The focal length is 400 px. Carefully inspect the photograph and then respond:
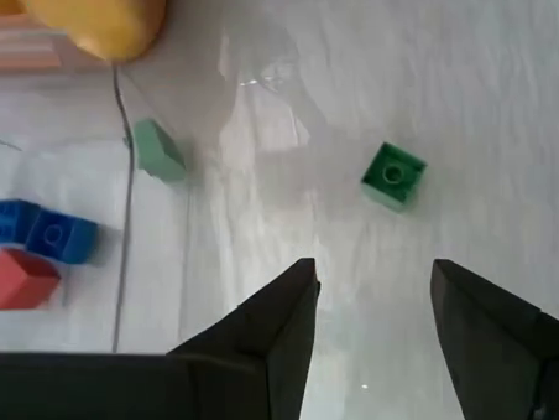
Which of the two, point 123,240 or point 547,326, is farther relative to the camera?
point 123,240

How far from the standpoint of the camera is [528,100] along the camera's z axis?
0.857 feet

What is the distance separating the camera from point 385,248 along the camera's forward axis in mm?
263

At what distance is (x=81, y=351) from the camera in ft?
0.965

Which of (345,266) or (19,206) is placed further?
(19,206)

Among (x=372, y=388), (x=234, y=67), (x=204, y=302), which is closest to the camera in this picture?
(x=372, y=388)

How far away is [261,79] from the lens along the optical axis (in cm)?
30.9

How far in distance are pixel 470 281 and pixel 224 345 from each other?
0.057m

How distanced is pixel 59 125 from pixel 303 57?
0.200m

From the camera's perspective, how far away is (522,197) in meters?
0.249

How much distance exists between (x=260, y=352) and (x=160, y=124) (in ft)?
0.940

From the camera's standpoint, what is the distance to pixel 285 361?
0.070m

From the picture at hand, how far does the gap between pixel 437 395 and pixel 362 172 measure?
15.2 centimetres

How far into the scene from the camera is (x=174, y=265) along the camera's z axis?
0.292 m

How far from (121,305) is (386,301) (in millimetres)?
184

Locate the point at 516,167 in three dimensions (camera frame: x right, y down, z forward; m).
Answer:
(0.160, -0.029, 0.254)

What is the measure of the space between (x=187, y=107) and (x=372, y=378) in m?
0.237

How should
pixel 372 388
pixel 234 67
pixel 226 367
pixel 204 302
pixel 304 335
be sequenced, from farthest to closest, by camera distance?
1. pixel 234 67
2. pixel 204 302
3. pixel 372 388
4. pixel 304 335
5. pixel 226 367

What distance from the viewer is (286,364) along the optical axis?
0.072 meters

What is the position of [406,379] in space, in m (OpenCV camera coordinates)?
(0.080, 0.107, 0.244)

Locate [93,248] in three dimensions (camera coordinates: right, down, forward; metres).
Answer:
(-0.134, 0.028, 0.307)

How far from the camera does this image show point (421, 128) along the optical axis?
0.274 meters

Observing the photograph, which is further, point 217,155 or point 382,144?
point 217,155
